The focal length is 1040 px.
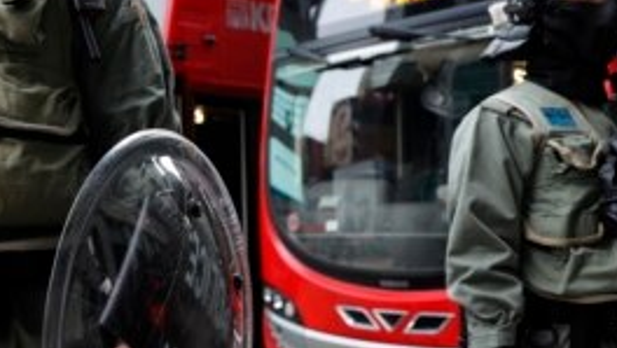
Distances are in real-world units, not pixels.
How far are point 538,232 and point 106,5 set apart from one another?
133 centimetres

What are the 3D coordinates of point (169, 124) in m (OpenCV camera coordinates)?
(-0.26, -0.09, 1.94)

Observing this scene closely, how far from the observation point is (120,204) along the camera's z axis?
1669 millimetres

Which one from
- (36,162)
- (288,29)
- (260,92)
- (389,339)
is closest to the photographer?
(36,162)

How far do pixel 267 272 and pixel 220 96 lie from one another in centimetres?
188

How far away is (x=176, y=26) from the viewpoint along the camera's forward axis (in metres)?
7.73

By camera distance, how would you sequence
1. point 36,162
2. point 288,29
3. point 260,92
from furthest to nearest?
point 260,92 > point 288,29 > point 36,162

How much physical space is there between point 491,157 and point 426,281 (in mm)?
3066

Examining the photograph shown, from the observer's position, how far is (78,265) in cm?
160

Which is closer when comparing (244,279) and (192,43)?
(244,279)

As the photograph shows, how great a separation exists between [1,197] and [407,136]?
455 centimetres

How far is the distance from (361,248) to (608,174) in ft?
11.4

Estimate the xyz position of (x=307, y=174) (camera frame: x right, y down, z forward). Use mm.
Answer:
(-15, -2, 6651)

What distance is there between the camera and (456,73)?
19.5 feet

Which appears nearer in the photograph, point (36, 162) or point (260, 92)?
point (36, 162)

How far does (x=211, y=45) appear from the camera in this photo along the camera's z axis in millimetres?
8054

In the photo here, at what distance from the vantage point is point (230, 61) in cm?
812

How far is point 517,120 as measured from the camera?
2.81 m

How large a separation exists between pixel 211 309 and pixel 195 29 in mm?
6206

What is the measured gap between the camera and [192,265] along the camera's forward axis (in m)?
1.85

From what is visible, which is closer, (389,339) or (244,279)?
(244,279)

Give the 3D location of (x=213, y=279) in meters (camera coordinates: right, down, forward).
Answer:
(-0.18, 0.19, 1.92)

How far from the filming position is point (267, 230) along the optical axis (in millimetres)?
6780
